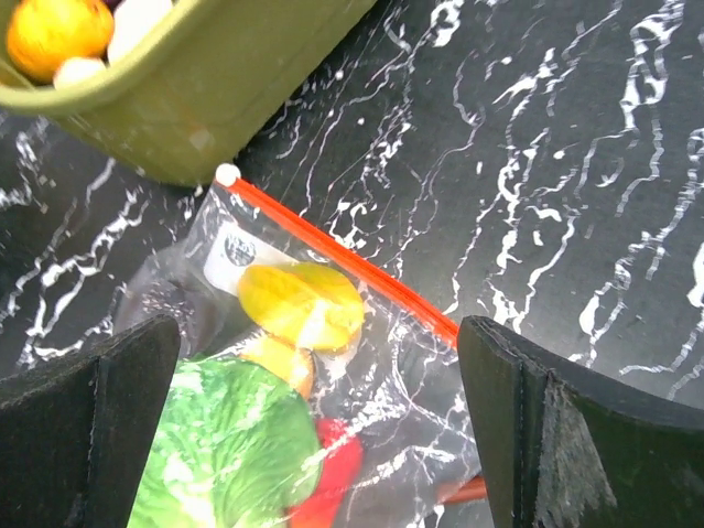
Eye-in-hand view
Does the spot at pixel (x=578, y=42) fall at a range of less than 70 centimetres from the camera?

Yes.

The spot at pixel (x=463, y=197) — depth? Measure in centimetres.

36.5 centimetres.

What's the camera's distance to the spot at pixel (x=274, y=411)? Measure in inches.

10.8 inches.

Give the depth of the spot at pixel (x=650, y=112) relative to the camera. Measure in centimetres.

35.9 centimetres.

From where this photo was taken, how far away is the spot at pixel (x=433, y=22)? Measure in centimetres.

40.4 centimetres.

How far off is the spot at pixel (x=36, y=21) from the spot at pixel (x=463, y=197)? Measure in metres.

0.350 metres.

